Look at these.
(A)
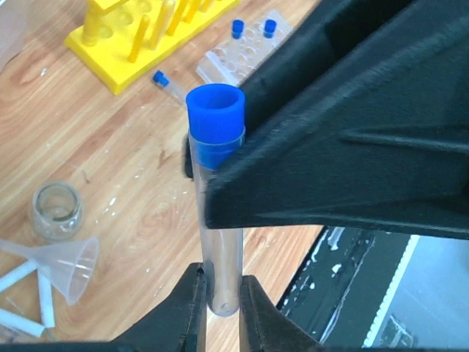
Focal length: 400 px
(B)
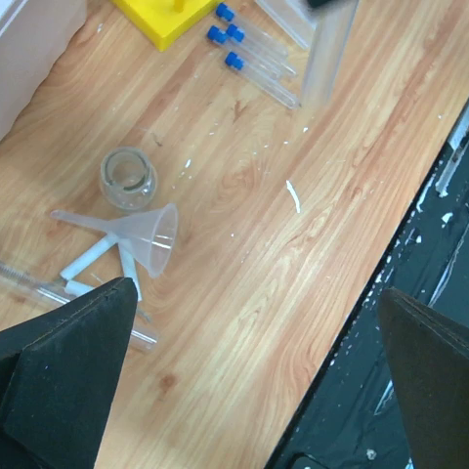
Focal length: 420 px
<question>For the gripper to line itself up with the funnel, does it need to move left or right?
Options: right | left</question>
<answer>left</answer>
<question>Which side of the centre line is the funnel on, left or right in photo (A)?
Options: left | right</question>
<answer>left</answer>
